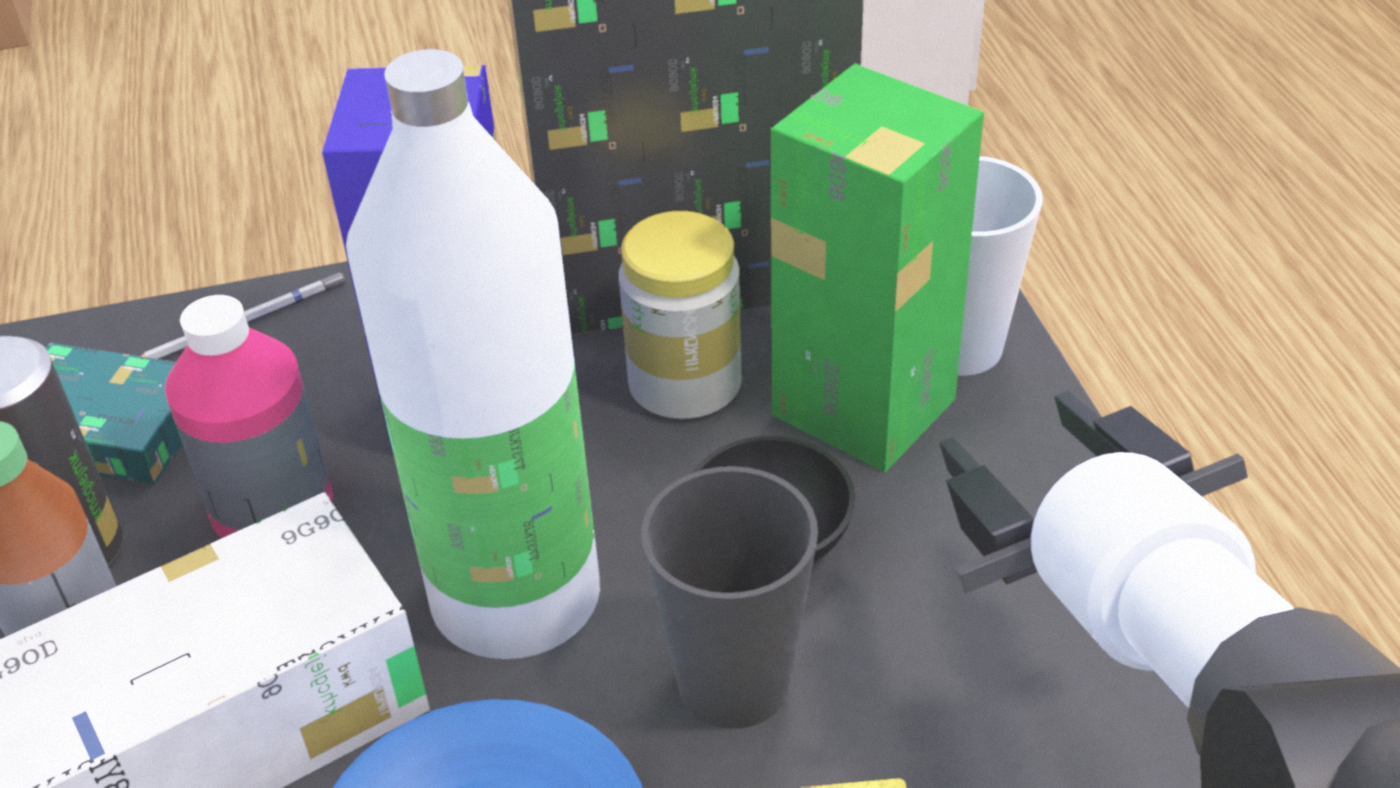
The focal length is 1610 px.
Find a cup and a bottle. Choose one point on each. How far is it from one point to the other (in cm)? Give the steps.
Cup: at (731, 554), depth ≈ 76.9 cm
Bottle: at (475, 371), depth ≈ 67.1 cm
Difference in the image plane ≈ 13.8 cm
Depth difference = 76.9 − 67.1 = 9.8 cm
Distance = √(difference in the image plane² + depth difference²) = √(13.8² + 9.8²) = 16.9 cm
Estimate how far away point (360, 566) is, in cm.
74.9
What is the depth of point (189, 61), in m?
2.631
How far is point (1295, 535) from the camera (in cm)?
181.4
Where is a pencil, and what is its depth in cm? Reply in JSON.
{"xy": [258, 312], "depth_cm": 99.6}
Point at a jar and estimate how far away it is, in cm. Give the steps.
Pixel: (681, 314)
Edges: (677, 211), (683, 417)
Size in the image = √((683 − 677)² + (417 − 211)²) = 206 px
Physical size ≈ 11.6 cm
Depth = focal length × physical size / size in the image = 1610 × 11.6 / 206 = 90.7 cm
